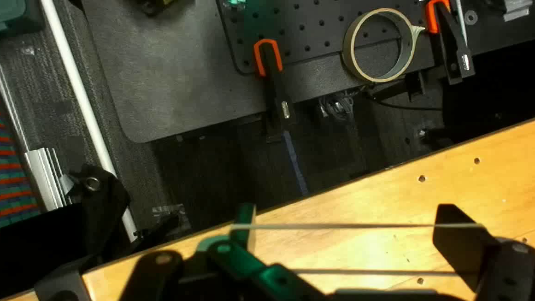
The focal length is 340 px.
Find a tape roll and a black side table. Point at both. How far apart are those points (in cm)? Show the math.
Tape roll: pixel (350, 46), depth ≈ 40.5 cm
Black side table: pixel (170, 83), depth ≈ 40.2 cm
Offset across the image ≈ 21.9 cm
Depth offset = 40.5 - 40.2 = 0.3 cm
Total distance = sqrt(offset across the image^2 + depth offset^2) = sqrt(21.9^2 + 0.3^2) = 21.9 cm
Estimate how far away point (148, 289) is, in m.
0.094
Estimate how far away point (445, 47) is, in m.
0.440
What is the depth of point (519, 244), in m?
0.117
